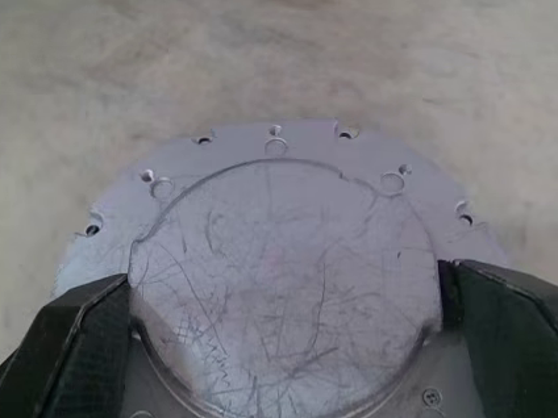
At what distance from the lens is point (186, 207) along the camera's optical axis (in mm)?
109

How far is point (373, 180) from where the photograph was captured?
0.114m

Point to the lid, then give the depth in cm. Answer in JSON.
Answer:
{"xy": [282, 321], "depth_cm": 9.5}

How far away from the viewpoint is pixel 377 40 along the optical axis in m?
0.201

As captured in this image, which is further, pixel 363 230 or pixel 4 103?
pixel 4 103

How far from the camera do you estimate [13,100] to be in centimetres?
18.3

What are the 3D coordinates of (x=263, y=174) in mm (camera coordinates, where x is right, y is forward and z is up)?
(-3, 114, 7)

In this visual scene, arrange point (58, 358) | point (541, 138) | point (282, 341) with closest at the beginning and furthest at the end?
point (58, 358) → point (282, 341) → point (541, 138)

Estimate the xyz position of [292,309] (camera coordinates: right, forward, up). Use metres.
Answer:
(0.003, 0.096, -0.019)

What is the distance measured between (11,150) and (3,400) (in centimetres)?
13.2

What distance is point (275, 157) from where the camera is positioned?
11.7 cm

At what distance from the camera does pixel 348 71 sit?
19.2 centimetres

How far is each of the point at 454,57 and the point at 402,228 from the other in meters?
0.114

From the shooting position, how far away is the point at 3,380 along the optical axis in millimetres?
61

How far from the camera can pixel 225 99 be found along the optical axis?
0.185 meters

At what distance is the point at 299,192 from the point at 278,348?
34 millimetres

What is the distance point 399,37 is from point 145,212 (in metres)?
0.135

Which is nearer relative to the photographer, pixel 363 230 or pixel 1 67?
pixel 363 230
